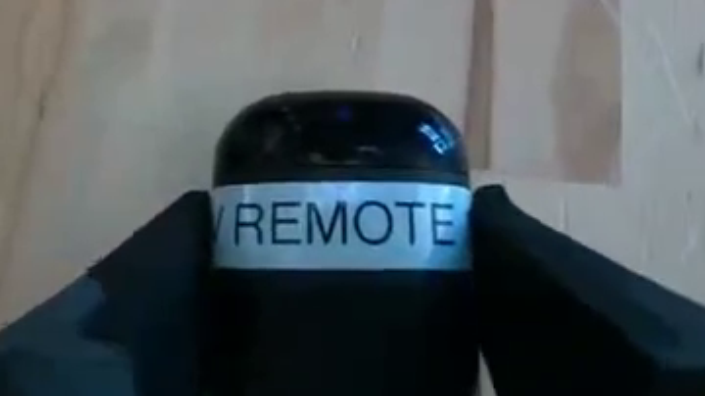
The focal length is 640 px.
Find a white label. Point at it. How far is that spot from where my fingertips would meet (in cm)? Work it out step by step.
Where the fingertips would meet: at (351, 222), depth ≈ 10.9 cm
White label: at (286, 224), depth ≈ 8.4 cm
Forward = object depth - fingertip depth = 8.4 - 10.9 = -2.5 cm
Right of the fingertips ≈ -1.1 cm
Down from the fingertips ≈ -0.4 cm
Total distance = √(forward² + right² + down²) = √((-2.5)² + (-1.1)² + (-0.4)²) = 2.8 cm
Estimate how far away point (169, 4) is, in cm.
10.7
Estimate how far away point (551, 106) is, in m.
0.100
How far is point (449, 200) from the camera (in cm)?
8.8
